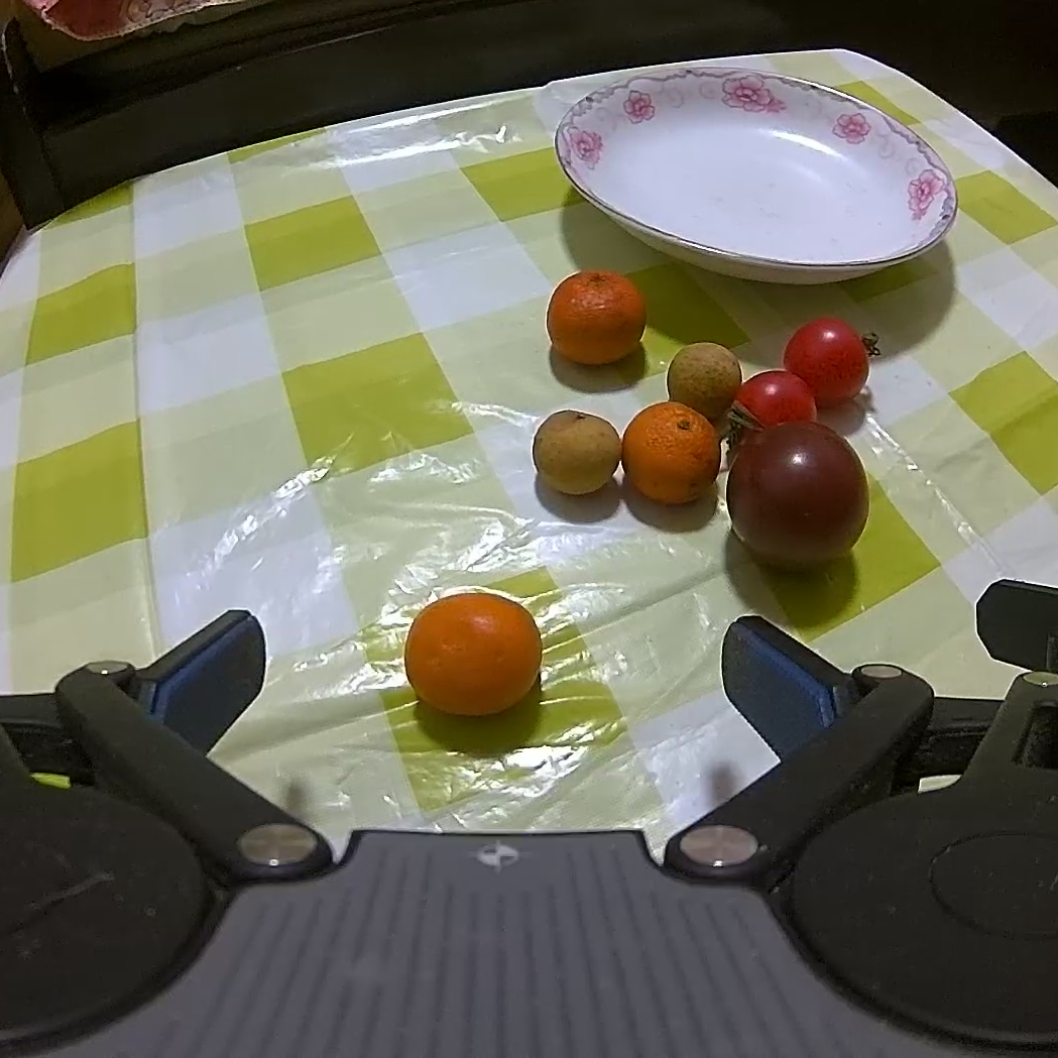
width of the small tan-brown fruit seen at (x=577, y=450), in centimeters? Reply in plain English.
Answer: In reality, the small tan-brown fruit seen at (x=577, y=450) is 2.5 cm wide.
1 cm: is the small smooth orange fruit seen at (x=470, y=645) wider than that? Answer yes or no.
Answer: yes
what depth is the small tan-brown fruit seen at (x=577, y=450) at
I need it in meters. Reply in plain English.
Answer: From the viewpoint of this photo, the small tan-brown fruit seen at (x=577, y=450) is 0.213 m away.
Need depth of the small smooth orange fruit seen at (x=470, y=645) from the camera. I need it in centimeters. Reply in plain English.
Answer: The depth of the small smooth orange fruit seen at (x=470, y=645) is 16.6 cm.
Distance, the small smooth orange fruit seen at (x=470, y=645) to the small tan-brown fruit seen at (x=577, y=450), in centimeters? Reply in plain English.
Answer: The 3D distance between the small smooth orange fruit seen at (x=470, y=645) and the small tan-brown fruit seen at (x=577, y=450) comes to 7.1 cm.
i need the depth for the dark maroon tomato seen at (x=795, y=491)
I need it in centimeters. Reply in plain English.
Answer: The dark maroon tomato seen at (x=795, y=491) lies at roughly 18.1 cm from the camera.
